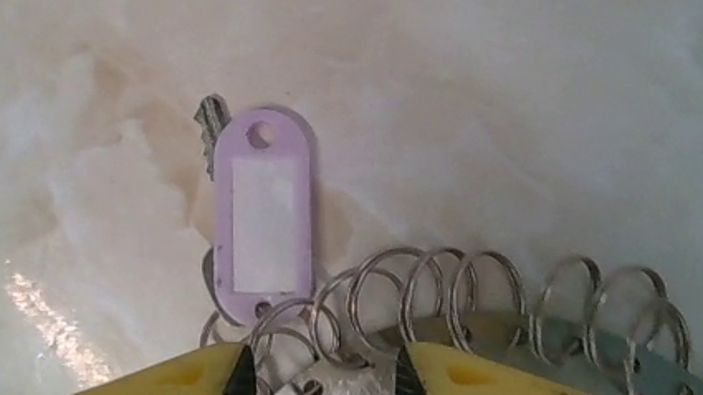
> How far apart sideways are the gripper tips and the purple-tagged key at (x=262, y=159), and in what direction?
left by 0.014 m
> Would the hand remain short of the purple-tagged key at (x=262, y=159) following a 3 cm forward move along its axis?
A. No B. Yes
B.
